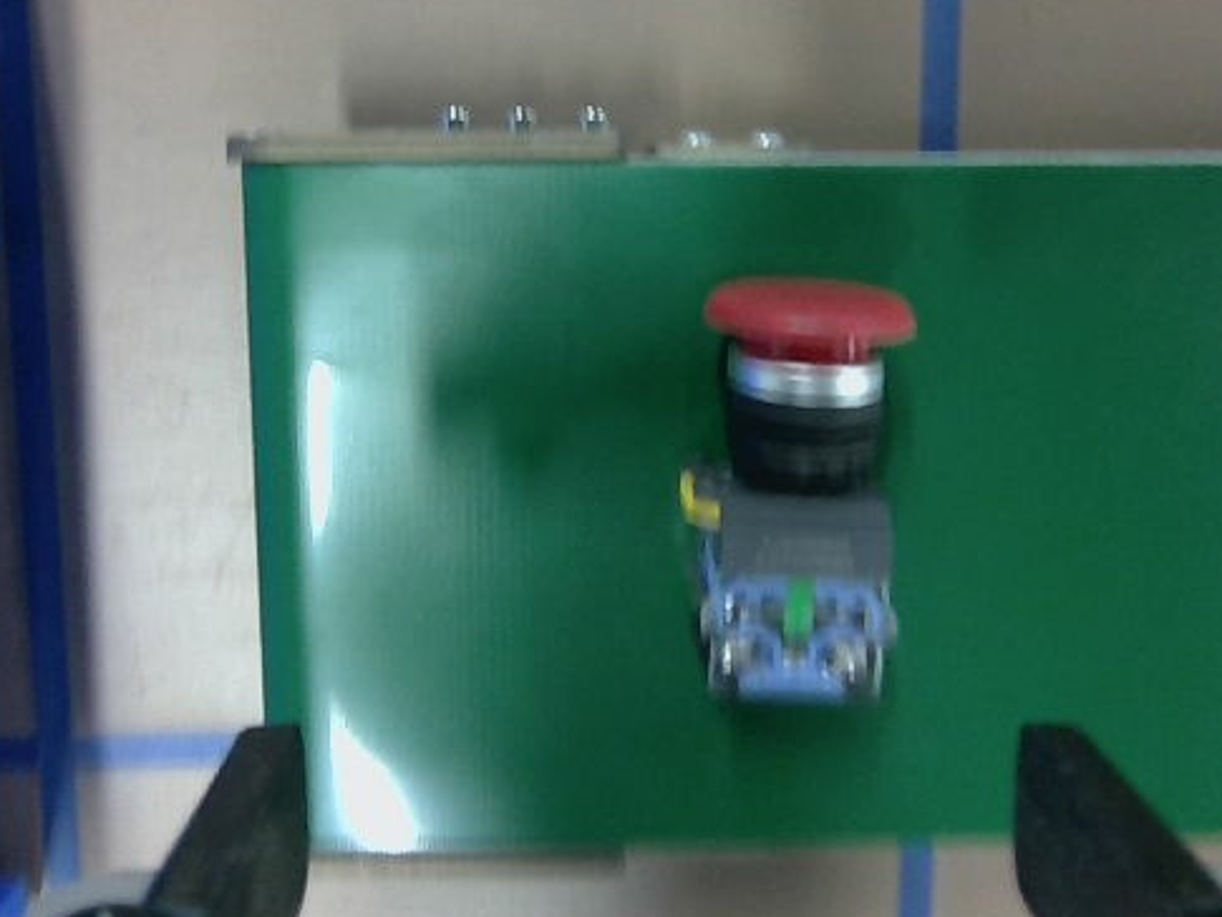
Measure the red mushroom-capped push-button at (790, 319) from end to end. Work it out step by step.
True size ≈ 4.3 cm
Endpoints: (706, 314), (915, 327)
Size in pixels = sqrt((915 - 706)^2 + (327 - 314)^2) = 209 px
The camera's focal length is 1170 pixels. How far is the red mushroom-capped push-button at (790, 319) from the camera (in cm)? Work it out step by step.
Distance from the camera = focal length * true size / size in pixels = 1170 * 4.3 / 209 = 24.1 cm
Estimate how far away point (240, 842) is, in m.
0.119
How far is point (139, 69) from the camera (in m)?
0.308
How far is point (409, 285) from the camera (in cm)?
24.6
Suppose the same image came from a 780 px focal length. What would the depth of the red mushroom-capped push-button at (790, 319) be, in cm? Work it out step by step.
Distance from the camera = focal length * true size / size in pixels = 780 * 4.3 / 209 = 16.0 cm
